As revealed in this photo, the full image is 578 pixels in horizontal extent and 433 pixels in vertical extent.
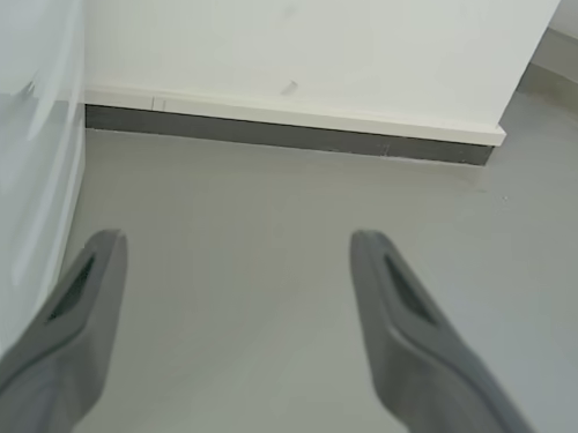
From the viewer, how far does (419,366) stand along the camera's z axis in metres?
0.086

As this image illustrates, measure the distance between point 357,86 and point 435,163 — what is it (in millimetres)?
213

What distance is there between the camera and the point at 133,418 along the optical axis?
551 mm

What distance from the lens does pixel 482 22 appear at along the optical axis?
87.2cm

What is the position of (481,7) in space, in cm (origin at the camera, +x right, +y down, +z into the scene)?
(27.8, -30.5, 85.6)

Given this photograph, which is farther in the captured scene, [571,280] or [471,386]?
[571,280]

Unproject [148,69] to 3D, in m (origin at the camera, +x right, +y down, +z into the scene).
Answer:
(-0.218, -0.229, 0.867)

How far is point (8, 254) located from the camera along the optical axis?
1.336 feet

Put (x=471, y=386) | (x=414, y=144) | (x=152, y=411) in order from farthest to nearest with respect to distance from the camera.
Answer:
(x=414, y=144) → (x=152, y=411) → (x=471, y=386)

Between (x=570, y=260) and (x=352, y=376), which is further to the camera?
(x=570, y=260)

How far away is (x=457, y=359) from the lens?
0.274 feet

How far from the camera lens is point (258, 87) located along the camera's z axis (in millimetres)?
902

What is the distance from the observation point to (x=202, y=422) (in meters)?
0.566

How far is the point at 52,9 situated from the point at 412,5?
531 mm

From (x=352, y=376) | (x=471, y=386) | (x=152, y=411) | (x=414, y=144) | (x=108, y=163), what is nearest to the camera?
(x=471, y=386)

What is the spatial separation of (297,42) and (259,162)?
194 millimetres

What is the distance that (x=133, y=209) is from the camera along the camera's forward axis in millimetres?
781

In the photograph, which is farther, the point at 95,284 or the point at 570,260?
the point at 570,260

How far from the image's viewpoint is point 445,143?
0.998m

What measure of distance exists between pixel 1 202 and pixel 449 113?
0.769 m

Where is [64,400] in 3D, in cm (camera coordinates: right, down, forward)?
(-3.2, 2.6, 7.8)

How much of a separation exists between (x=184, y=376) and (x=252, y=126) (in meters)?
0.466

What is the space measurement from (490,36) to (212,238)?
519 millimetres
